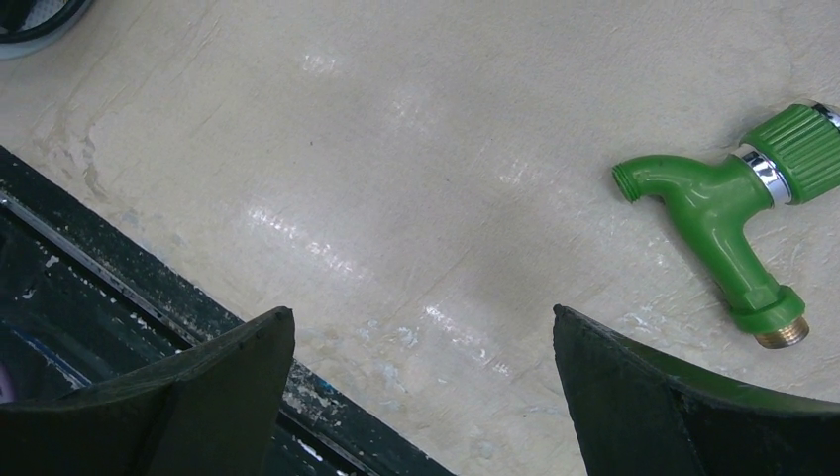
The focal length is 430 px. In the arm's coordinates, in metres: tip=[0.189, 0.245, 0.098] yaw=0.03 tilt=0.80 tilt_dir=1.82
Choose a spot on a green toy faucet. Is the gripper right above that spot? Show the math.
Green toy faucet: pixel (780, 169)
Where the gripper would land: (459, 286)
Gap right in the picture ≈ 0.135 m
Gap up in the picture ≈ 0.055 m
Picture right, in the arm's axes = (cos(yaw), sin(yaw)) = (cos(0.03), sin(0.03)) = (1.000, 0.030)
Picture up, in the arm's axes = (-sin(yaw), cos(yaw)) = (-0.030, 1.000)
Move = gap right × picture right + gap up × picture up = 0.135 × (1.000, 0.030) + 0.055 × (-0.030, 1.000) = (0.133, 0.059) m
Goal = tip + move = (0.189, 0.245) + (0.133, 0.059) = (0.322, 0.304) m
Distance to move = √(0.133² + 0.059²) = 0.145 m
Lined up (within 0.02 m)? 0.145 ≥ 0.02, so no
